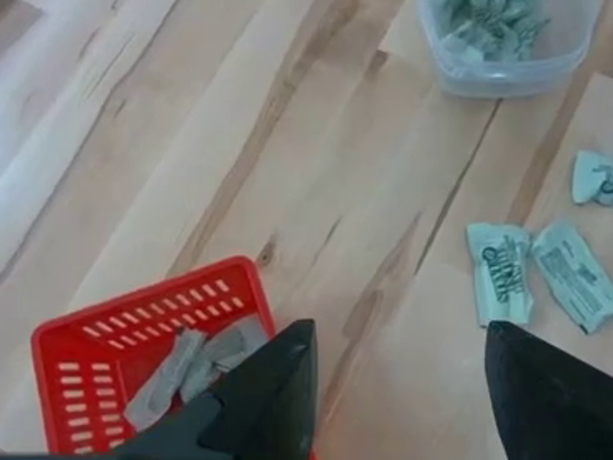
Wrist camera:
Which is closer to where the photo was taken from, point [578, 250] or point [109, 227]?
point [578, 250]
Need depth of point [452, 159] from the camera. [meters] No need to be exact. Number only.
0.32
Which of point [245, 424] and the red basket near [142, 360] is at the front, depth-wise?
point [245, 424]
Looking at this photo, what's the depth of point [347, 232]? [meters] No need to be exact. Number only.
0.32
Find the distance between point [542, 4] and the camera. [meters] No need to be exact. Number only.
0.34
